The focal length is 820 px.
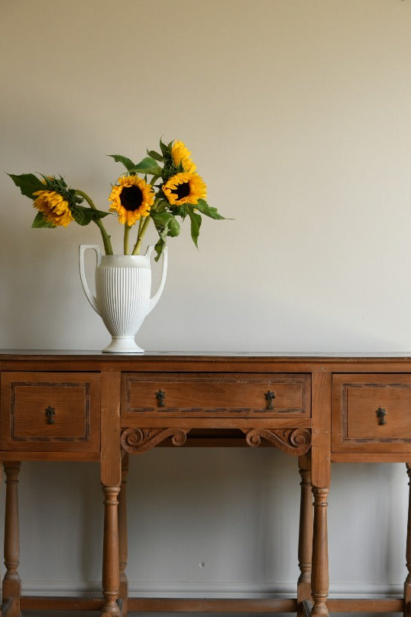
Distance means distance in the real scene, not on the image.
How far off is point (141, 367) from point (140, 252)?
613 millimetres

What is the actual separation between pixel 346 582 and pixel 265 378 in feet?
3.01

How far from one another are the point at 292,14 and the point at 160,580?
6.51 feet

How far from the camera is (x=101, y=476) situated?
2300mm

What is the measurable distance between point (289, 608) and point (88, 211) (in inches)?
56.1

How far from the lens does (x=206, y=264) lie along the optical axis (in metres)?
2.82

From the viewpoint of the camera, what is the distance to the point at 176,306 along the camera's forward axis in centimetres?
281

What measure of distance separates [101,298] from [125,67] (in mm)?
869

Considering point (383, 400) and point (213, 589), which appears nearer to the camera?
point (383, 400)

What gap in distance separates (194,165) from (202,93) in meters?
0.46

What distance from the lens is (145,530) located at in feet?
9.13

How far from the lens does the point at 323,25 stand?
2827 millimetres

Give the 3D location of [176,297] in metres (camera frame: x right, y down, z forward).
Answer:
(-0.10, -0.04, 2.82)

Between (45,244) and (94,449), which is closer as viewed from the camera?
(94,449)

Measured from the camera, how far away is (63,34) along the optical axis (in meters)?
2.85

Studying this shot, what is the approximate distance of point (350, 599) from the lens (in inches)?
106

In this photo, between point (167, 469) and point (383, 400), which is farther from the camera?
point (167, 469)

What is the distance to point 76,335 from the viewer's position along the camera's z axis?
9.23 feet

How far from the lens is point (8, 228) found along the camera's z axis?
2.84m

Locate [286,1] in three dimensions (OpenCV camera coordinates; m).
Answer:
(0.28, -1.04, 2.83)

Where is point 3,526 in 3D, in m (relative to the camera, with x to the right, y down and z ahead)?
(-0.70, 0.76, 2.83)
